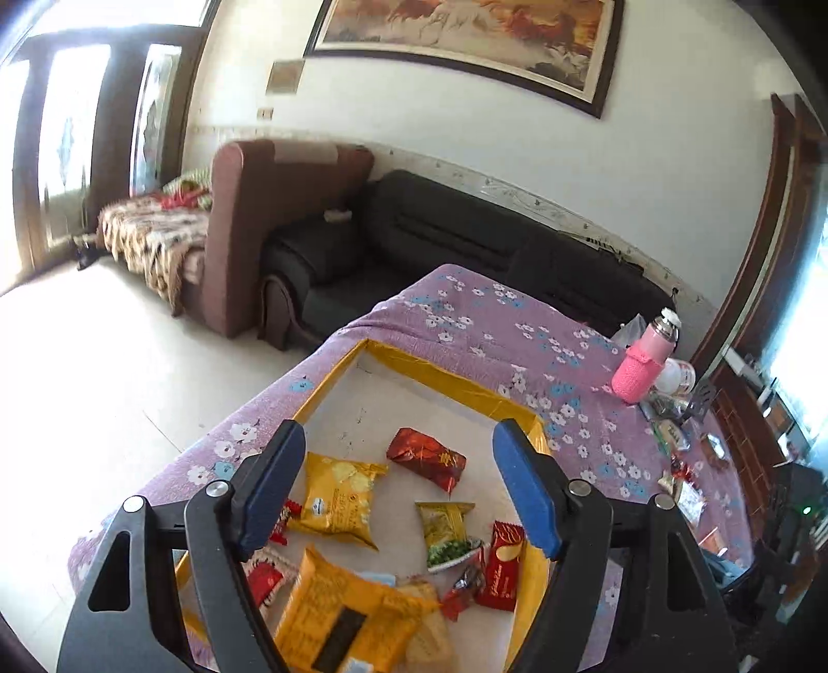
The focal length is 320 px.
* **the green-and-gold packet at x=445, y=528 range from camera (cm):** 21.8
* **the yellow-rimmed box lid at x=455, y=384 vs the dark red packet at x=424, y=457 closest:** dark red packet
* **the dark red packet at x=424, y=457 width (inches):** 1.3
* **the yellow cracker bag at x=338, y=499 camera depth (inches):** 8.1
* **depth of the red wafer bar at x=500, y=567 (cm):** 20.4
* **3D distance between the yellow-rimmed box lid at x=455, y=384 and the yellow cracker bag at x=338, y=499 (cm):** 18.6
